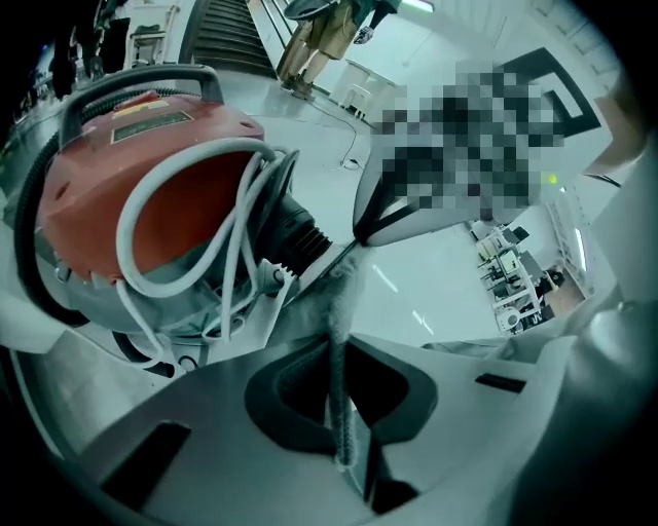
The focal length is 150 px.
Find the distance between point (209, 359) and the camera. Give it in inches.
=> Estimated at 10.8 inches.
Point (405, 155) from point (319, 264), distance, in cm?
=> I get 11.5 centimeters.
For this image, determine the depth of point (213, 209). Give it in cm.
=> 8.7 centimeters from the camera.
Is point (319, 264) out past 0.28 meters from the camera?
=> no
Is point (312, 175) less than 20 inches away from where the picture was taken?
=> no
